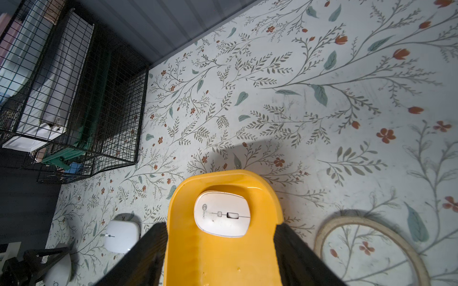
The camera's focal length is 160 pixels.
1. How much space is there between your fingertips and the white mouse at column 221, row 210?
Approximately 5.9 inches.
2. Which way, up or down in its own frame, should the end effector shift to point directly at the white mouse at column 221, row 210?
Down.
